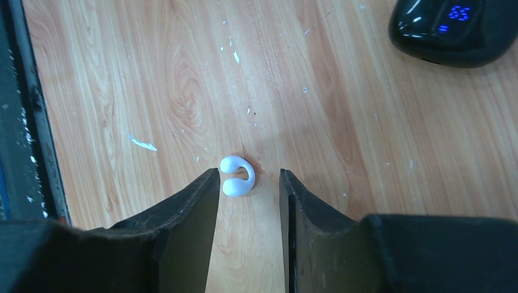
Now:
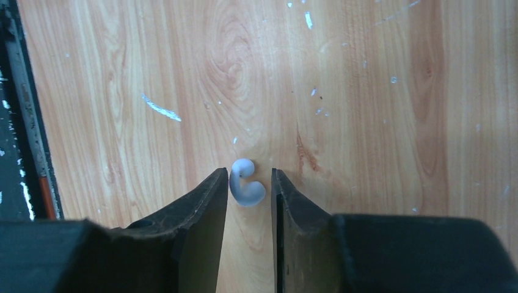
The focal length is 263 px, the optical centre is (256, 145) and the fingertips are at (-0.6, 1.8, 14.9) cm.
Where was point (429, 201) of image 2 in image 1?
[354, 185]
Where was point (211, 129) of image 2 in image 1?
[179, 153]
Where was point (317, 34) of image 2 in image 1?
[244, 66]
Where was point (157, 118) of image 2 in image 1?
[140, 150]
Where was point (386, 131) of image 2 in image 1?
[308, 131]
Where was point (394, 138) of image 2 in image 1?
[315, 135]
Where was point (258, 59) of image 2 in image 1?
[205, 92]
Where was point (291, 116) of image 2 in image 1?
[235, 132]
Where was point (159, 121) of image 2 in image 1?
[141, 153]
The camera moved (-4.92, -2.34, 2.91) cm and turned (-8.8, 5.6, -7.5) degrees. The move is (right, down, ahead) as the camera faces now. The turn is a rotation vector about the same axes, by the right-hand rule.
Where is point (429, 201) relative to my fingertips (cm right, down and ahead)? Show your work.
In image 1: (354, 185)
Lens distortion: small
Corrected for the turn = (354, 185) rotated by (8.8, -5.6, 7.5) degrees = (321, 154)
Shift in x = 321 - 429 = -108 px
Pixels from centre = 321 - 256 = 65 px
Depth = (focal length * move right - pixels from centre * move ahead) / shift = (263 * (-4.92) - 65 * 2.91) / (-108) = (-1293.96 - 189.15) / (-108) = -1483.11 / (-108) = 13.7 cm
Right of the camera = (x - centre x) * depth / focal length = (429 - 256) * 13.7 / 263 = 9.0 cm
Down from the camera = (y - centre y) * depth / focal length = (201 - 145) * 13.7 / 263 = 2.9 cm
From the fingertips = (right, down, depth) - fingertips = (9.0, 2.9, 13.7) - (-0.6, 1.8, 14.9) = (9.6, 1.1, -1.2) cm
Is that point where the fingertips would close? no
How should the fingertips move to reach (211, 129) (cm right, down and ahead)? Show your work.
In image 1: (179, 153)
Lens distortion: small
Corrected for the turn = (179, 153) rotated by (8.8, -5.6, 7.5) degrees = (152, 100)
Shift in x = 152 - 211 = -59 px
Pixels from centre = 152 - 256 = -104 px
Depth = (focal length * move right - pixels from centre * move ahead) / shift = (263 * (-4.92) - (-104) * 2.91) / (-59) = (-1293.96 - (-302.64)) / (-59) = -991.32 / (-59) = 16.8 cm
Right of the camera = (x - centre x) * depth / focal length = (211 - 256) * 16.8 / 263 = -2.9 cm
Down from the camera = (y - centre y) * depth / focal length = (129 - 145) * 16.8 / 263 = -1.0 cm
From the fingertips = (right, down, depth) - fingertips = (-2.9, -1.0, 16.8) - (-0.6, 1.8, 14.9) = (-2.3, -2.8, 1.9) cm
Is that point where the fingertips would close? no
